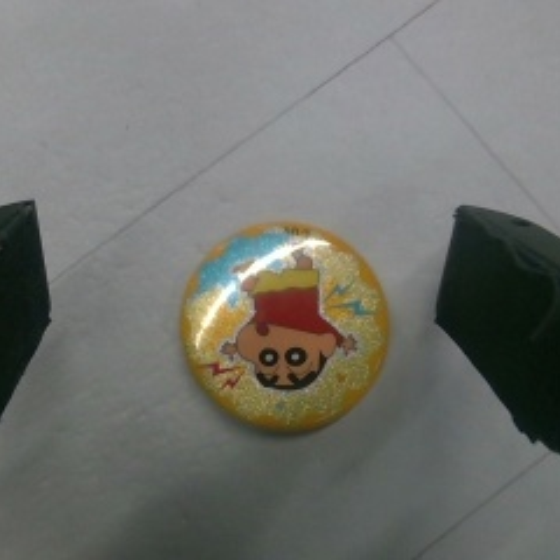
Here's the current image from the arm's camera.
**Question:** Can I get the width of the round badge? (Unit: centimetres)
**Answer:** around 4 cm

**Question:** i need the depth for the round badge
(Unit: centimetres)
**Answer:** around 11 cm

